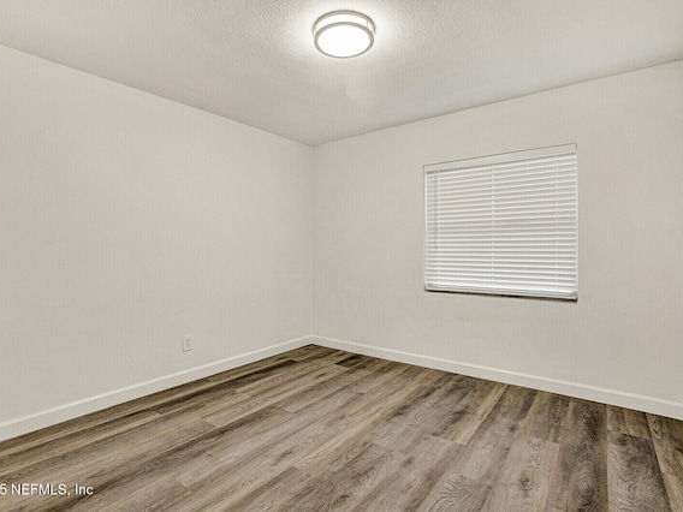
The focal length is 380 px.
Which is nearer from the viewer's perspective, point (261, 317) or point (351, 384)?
point (351, 384)

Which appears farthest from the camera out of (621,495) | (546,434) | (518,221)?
(518,221)

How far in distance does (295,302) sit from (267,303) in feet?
1.44

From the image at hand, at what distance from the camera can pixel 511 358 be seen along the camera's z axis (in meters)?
3.29

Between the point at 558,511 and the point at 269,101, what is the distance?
3.38 m

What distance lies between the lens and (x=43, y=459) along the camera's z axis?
218 cm

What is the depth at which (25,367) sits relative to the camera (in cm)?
250

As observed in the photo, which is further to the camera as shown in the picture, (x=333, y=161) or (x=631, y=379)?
(x=333, y=161)

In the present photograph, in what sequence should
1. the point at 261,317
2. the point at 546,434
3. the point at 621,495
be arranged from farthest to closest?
the point at 261,317 → the point at 546,434 → the point at 621,495

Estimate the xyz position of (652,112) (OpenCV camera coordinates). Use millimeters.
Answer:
(2208, -1021, 2660)

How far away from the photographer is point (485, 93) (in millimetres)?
3116

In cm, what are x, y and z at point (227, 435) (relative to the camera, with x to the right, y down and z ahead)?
(-73, 115, 244)

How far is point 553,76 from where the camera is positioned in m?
2.81

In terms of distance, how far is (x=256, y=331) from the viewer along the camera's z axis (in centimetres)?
406

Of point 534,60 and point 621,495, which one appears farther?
point 534,60

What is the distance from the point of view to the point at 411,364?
12.7ft

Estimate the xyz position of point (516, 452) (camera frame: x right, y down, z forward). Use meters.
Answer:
(1.02, 1.15, 2.20)

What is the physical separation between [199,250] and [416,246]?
6.93 feet

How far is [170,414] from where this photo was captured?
2774 millimetres

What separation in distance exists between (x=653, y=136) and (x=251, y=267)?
11.7 ft

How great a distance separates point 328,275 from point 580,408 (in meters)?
2.78

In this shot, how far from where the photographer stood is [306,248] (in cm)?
467

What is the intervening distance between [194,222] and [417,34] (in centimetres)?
240
